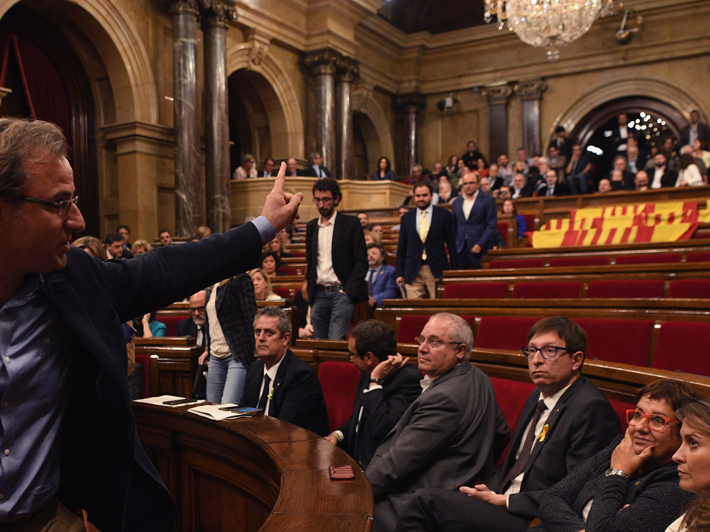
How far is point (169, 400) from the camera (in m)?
2.961
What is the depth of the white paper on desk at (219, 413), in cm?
266.2
